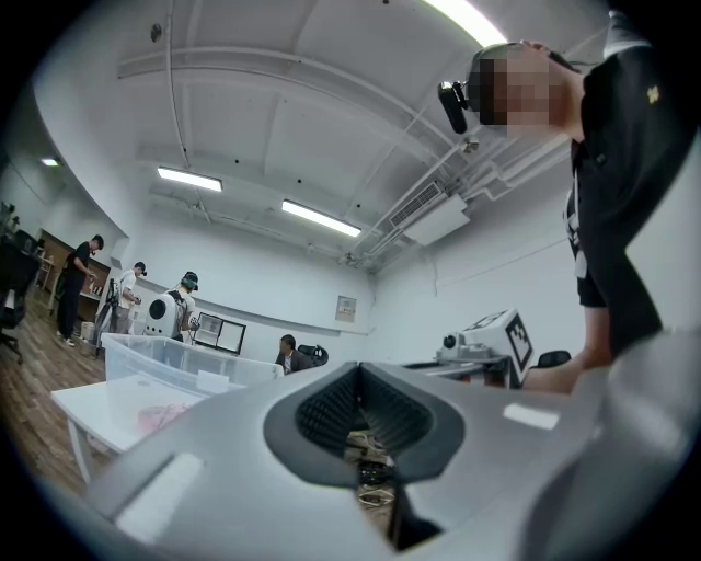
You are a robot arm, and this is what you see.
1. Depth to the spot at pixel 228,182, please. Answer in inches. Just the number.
77.9
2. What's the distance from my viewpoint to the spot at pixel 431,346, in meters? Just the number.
2.143
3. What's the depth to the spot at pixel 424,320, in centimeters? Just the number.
239.3
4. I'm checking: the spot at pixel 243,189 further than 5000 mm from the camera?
No
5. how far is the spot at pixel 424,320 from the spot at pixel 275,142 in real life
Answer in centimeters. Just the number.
328.5
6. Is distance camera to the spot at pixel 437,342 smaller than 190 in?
Yes
